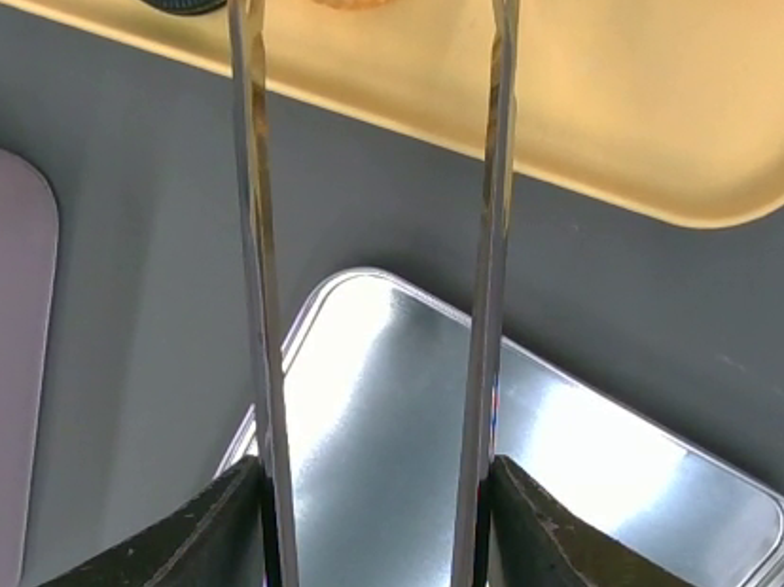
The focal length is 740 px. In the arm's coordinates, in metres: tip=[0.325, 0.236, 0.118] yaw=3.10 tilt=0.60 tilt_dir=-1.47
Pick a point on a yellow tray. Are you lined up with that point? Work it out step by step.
Yellow tray: pixel (690, 88)
Going straight down, the gripper lands at: (406, 352)
Gap right in the picture ≈ 0.079 m
Gap up in the picture ≈ 0.080 m
Picture right, in the arm's axes = (cos(yaw), sin(yaw)) = (cos(3.10), sin(3.10)) = (-0.999, 0.042)
Picture up, in the arm's axes = (-sin(yaw), cos(yaw)) = (-0.042, -0.999)
Move = gap right × picture right + gap up × picture up = 0.079 × (-0.999, 0.042) + 0.080 × (-0.042, -0.999) = (-0.082, -0.077) m
New position = tip + move = (0.325, 0.236) + (-0.082, -0.077) = (0.243, 0.159) m
Length of the move = √((-0.082)² + (-0.077)²) = 0.112 m
Lined up (within 0.02 m)? 0.112 ≥ 0.02, so no
